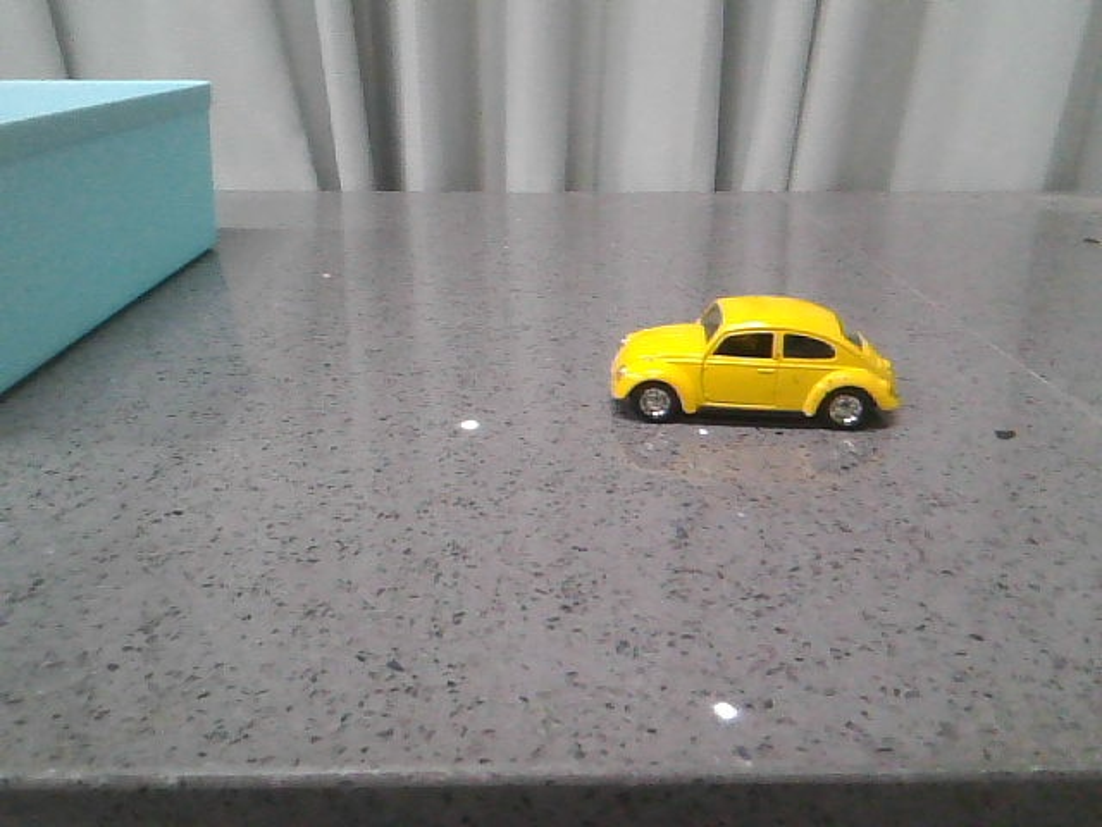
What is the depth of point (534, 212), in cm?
75.7
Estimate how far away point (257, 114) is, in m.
0.721
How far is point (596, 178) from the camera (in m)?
0.817
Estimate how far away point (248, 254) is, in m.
0.771
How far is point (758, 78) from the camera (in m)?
0.734
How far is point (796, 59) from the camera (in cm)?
71.3
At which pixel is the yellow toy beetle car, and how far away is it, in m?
(794, 355), 0.303 m
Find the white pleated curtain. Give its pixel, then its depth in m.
(312, 95), 0.791 m
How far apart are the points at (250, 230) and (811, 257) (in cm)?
51.0
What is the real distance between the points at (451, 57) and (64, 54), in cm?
32.9
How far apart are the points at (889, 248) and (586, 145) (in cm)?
31.7
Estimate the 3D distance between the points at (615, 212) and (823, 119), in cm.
19.6
